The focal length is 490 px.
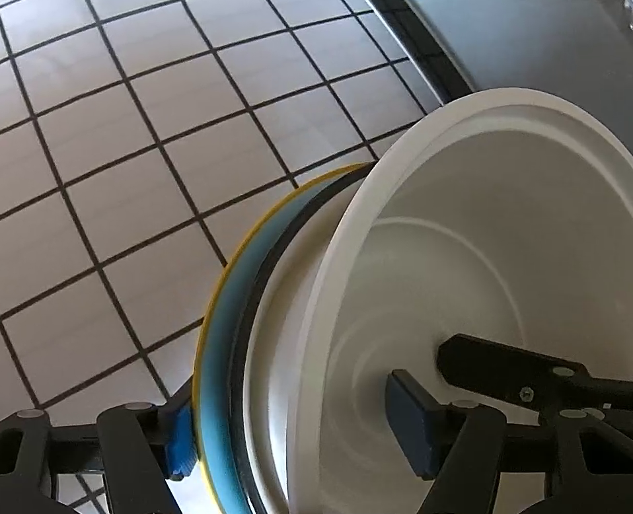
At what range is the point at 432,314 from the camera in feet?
0.522

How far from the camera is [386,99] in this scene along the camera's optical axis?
0.260m

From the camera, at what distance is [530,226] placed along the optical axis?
0.150 m

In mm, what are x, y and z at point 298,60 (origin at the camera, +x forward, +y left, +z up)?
(248, 9, 104)

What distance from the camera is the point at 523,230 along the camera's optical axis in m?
0.152

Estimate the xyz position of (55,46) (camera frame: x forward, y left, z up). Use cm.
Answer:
(20.2, 12.7, 10.4)

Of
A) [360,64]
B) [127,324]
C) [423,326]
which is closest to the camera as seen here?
[423,326]

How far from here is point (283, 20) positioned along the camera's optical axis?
0.253 m

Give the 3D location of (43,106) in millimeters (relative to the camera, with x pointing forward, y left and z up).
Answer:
(193, 123, 69)

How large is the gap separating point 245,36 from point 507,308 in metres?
0.186

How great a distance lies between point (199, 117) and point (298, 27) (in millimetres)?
86

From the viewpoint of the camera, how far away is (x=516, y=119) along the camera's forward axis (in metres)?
0.109

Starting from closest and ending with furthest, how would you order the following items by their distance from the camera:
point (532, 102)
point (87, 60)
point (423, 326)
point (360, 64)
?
1. point (532, 102)
2. point (423, 326)
3. point (87, 60)
4. point (360, 64)

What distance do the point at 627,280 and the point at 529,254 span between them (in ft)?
0.118

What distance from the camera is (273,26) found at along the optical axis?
24.9 centimetres

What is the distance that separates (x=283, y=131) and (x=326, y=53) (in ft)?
0.197

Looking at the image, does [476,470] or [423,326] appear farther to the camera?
[423,326]

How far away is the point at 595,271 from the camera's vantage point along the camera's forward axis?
147 millimetres

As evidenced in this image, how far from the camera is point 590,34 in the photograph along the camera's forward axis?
16.3cm

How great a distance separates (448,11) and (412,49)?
0.031m

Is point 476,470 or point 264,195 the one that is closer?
point 476,470

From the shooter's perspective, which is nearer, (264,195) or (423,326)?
(423,326)
